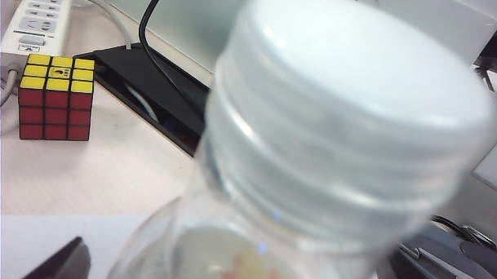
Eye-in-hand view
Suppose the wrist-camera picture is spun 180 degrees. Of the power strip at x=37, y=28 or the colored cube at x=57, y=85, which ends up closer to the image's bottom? The power strip
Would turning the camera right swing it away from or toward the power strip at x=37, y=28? Away from
